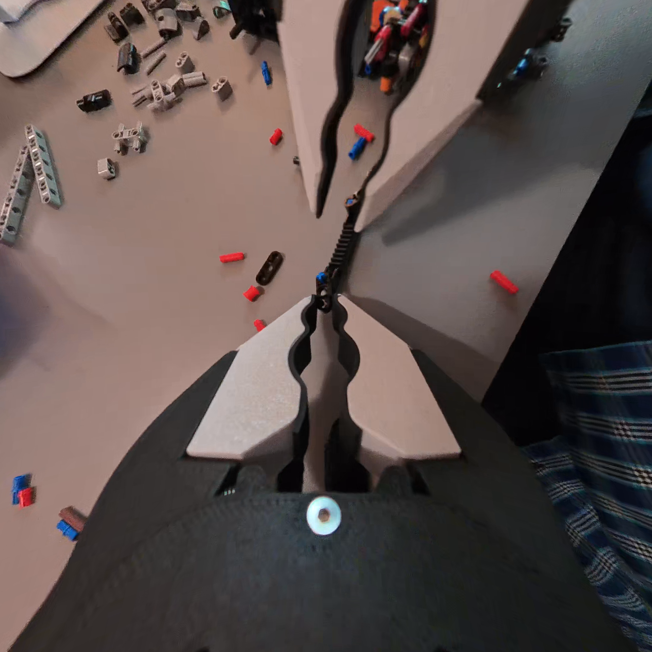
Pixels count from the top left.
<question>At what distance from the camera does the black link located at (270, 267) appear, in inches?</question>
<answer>roughly 6.8 inches</answer>
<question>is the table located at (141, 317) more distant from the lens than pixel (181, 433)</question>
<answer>yes</answer>
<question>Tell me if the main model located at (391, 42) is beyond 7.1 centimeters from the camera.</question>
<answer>yes</answer>
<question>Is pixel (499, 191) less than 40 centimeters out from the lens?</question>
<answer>yes</answer>
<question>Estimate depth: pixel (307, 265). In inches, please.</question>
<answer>roughly 6.7 inches</answer>
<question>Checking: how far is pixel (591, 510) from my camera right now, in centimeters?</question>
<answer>roughly 17.2 centimeters</answer>
